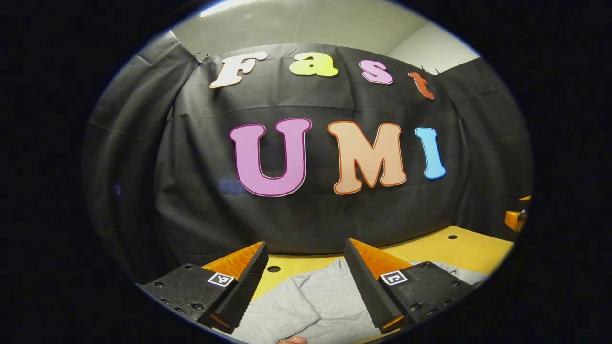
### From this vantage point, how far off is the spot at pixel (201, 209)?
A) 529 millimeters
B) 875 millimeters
A

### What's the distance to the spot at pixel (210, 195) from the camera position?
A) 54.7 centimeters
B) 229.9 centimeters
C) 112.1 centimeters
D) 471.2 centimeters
A

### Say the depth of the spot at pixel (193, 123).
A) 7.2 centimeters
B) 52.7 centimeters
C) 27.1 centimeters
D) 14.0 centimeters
B

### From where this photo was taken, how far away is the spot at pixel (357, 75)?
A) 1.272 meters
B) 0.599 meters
B

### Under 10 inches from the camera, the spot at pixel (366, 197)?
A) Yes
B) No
B

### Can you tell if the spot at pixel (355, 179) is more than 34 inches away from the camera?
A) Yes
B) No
B

